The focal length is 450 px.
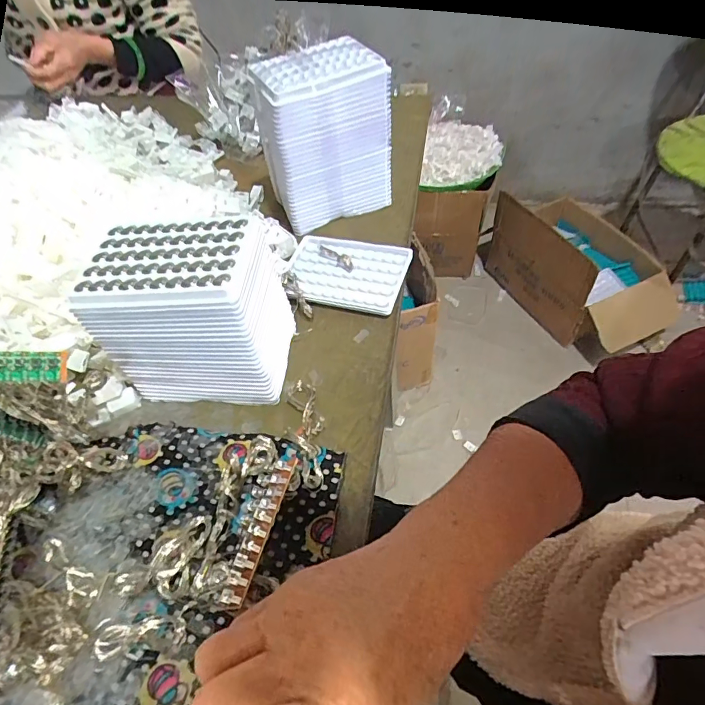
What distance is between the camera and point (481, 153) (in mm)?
1264

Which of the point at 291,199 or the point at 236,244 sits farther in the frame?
the point at 291,199

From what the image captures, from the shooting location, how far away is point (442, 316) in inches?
53.06

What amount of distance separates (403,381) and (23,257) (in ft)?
2.915

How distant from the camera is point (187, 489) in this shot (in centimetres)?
34.8

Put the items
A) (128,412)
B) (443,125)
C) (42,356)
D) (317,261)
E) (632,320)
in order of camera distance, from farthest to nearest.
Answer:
(443,125) > (632,320) > (317,261) > (128,412) > (42,356)

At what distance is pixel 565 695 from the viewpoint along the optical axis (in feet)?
0.983

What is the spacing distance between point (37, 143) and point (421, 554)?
0.585m

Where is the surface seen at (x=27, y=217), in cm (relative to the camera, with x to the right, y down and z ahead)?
(-31.7, -13.1, 43.6)

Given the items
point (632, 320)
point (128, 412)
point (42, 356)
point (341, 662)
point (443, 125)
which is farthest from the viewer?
point (443, 125)

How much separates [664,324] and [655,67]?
2.493 ft

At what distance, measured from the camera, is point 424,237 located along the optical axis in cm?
136.4

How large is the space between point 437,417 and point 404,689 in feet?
3.293

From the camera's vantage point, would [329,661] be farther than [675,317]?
No

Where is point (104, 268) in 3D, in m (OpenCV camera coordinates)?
(-0.185, -0.062, 0.333)

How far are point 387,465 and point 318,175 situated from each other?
0.735 metres

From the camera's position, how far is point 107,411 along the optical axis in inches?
15.66

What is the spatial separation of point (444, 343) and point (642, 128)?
986mm

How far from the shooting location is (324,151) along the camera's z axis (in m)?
0.488

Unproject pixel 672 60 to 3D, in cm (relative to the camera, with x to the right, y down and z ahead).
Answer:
(79.0, -72.2, 110.3)

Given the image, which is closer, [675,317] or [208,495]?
[208,495]

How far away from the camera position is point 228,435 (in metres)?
0.377

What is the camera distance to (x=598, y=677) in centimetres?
30.8
